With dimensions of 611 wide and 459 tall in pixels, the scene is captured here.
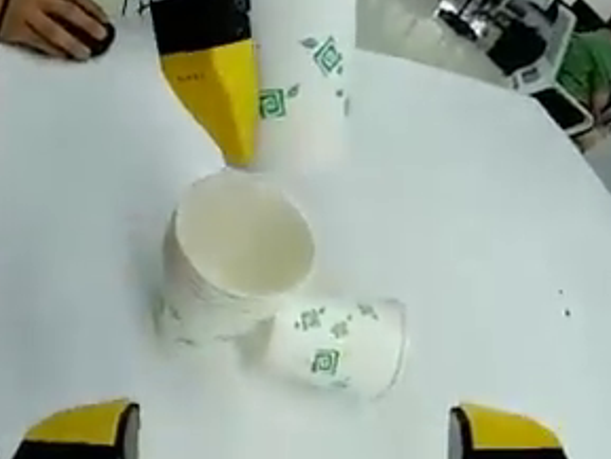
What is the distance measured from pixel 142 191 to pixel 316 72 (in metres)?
0.222

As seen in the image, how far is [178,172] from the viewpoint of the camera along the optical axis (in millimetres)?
358

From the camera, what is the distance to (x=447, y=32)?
12.233 ft

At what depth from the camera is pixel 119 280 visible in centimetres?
27.8

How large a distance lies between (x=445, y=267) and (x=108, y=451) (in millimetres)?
405

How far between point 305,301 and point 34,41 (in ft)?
1.190

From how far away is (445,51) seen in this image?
10.773ft

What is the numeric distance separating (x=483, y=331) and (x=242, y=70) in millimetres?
369

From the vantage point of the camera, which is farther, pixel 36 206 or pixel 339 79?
pixel 36 206

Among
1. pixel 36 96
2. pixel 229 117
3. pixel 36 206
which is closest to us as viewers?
pixel 229 117

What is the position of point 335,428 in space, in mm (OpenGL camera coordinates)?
(21, -137, -284)

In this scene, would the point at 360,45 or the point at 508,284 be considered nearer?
the point at 508,284

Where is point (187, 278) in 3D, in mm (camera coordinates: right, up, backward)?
(-54, -23, -200)

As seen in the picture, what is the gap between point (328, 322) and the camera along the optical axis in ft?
0.871

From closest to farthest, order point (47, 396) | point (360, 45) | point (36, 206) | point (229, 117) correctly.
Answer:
1. point (229, 117)
2. point (47, 396)
3. point (36, 206)
4. point (360, 45)

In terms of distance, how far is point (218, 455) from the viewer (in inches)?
9.42

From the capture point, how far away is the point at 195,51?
0.127 m

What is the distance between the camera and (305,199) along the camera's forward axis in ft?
1.335

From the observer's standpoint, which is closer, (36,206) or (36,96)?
(36,206)

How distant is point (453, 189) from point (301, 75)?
17.24 inches

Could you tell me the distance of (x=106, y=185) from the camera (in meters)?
0.316

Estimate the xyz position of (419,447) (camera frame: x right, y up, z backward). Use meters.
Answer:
(0.086, -0.166, -0.302)

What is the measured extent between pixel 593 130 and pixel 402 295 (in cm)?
218.9
